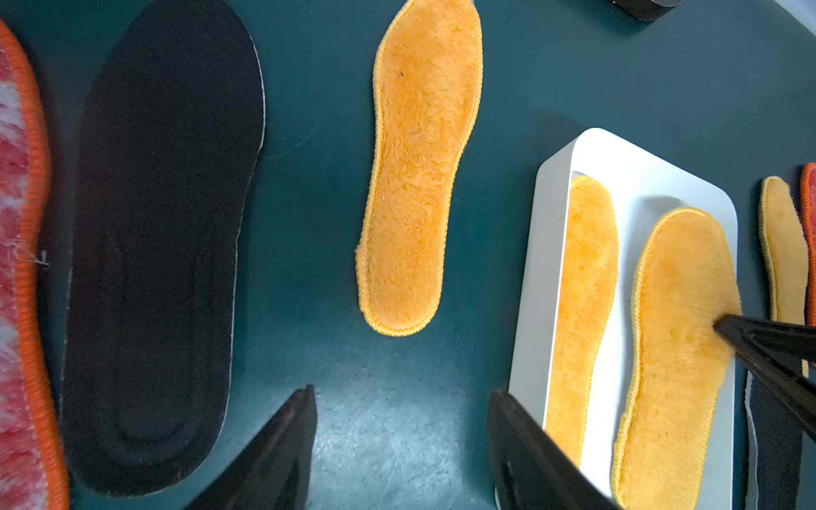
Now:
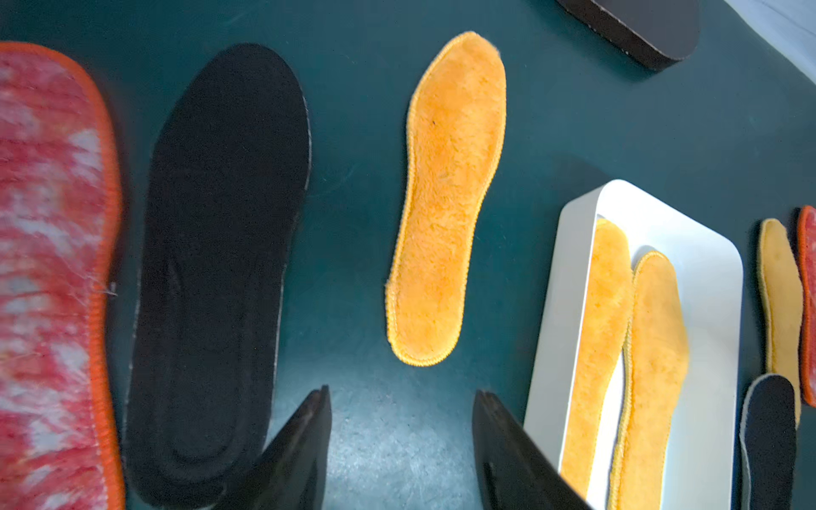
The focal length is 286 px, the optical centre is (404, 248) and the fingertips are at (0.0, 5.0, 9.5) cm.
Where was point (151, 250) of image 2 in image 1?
[86, 214]
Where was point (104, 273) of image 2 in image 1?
[31, 240]
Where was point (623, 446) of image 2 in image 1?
[631, 416]
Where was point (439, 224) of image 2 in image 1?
[412, 183]
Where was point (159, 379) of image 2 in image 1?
[100, 355]
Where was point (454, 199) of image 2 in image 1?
[428, 157]
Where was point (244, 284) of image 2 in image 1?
[194, 251]
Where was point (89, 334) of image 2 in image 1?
[17, 308]
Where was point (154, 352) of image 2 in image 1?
[93, 325]
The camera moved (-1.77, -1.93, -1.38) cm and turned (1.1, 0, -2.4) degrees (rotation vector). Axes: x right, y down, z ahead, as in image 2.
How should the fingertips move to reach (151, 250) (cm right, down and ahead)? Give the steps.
In image 1: (86, 214)
Lens distortion: small
With the camera's turn undone = (86, 214) rotated by (-1.1, 0, 2.4) degrees = (88, 206)
Shift in x = 88 - 151 = -63 px
Pixels from centre = 88 - 404 = -316 px
Depth = (focal length * move right - pixels from centre * move ahead) / shift = (286 * (-1.77) - (-316) * (-1.38)) / (-63) = (-506.22 - 436.08) / (-63) = -942.3 / (-63) = 15.0 cm
Right of the camera = (x - centre x) * depth / focal length = (151 - 404) * 15.0 / 286 = -13.3 cm
Down from the camera = (y - centre y) * depth / focal length = (250 - 248) * 15.0 / 286 = 0.1 cm
Offset = (right, down, depth) - fingertips = (-13.3, 0.1, 15.0) - (0.0, 5.0, 9.5) = (-13.3, -4.9, 5.5) cm
Between the fingers? no
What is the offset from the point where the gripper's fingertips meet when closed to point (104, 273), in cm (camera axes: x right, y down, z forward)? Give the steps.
In image 1: (31, 240)
Lens distortion: small
With the camera's turn undone = (31, 240) rotated by (-1.1, 0, 2.4) degrees = (32, 230)
Shift in x = 32 - 104 = -72 px
Pixels from centre = 32 - 404 = -372 px
Depth = (focal length * move right - pixels from centre * move ahead) / shift = (286 * (-1.77) - (-372) * (-1.38)) / (-72) = (-506.22 - 513.36) / (-72) = -1019.58 / (-72) = 14.2 cm
Right of the camera = (x - centre x) * depth / focal length = (104 - 404) * 14.2 / 286 = -14.9 cm
Down from the camera = (y - centre y) * depth / focal length = (273 - 248) * 14.2 / 286 = 1.2 cm
Offset = (right, down, depth) - fingertips = (-14.9, 1.2, 14.2) - (0.0, 5.0, 9.5) = (-14.9, -3.8, 4.7) cm
Between the fingers? no
